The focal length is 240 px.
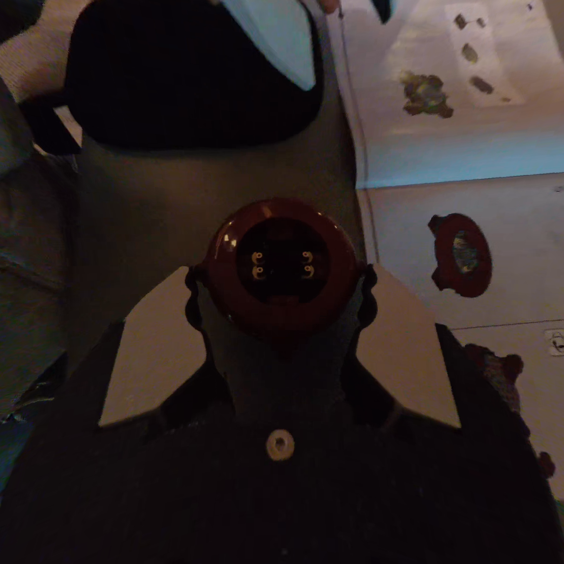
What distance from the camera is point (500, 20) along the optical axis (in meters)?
0.193

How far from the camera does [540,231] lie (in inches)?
6.30

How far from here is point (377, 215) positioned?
163mm

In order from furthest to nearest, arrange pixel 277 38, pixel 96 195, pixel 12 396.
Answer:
pixel 96 195 → pixel 12 396 → pixel 277 38

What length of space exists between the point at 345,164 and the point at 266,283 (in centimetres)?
11.1

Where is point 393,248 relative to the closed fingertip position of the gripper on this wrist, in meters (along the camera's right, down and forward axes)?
(0.076, -0.012, 0.015)

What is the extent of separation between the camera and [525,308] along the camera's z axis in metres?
0.151

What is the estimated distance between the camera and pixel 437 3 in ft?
0.645

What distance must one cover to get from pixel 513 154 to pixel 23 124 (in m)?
0.317

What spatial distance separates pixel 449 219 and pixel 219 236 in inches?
6.03

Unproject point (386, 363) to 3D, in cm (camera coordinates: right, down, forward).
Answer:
(3.1, 2.4, 7.1)

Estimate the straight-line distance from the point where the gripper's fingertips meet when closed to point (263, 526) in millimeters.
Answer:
116

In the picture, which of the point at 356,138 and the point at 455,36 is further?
the point at 455,36

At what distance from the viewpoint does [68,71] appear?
165 millimetres

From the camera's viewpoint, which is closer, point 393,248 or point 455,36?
point 393,248

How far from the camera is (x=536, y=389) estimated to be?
5.59 inches

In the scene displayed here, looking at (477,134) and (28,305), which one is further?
(477,134)

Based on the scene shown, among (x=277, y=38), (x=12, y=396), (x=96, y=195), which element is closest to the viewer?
(x=277, y=38)

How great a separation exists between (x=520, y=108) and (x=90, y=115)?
1.002 feet

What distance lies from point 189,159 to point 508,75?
0.829 feet

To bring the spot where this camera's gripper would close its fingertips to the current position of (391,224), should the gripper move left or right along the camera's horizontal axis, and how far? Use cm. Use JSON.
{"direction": "right", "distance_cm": 7.6}

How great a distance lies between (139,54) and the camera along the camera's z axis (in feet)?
0.544

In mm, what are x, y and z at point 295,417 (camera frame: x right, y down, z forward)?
(8, 80, 140)

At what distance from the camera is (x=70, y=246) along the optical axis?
0.159 meters

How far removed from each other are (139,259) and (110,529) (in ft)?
0.479

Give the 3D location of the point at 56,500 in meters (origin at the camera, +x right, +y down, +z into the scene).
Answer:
(-0.043, 0.042, 0.045)

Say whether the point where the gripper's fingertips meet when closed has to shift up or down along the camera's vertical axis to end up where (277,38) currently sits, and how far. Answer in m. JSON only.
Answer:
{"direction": "up", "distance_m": 0.094}
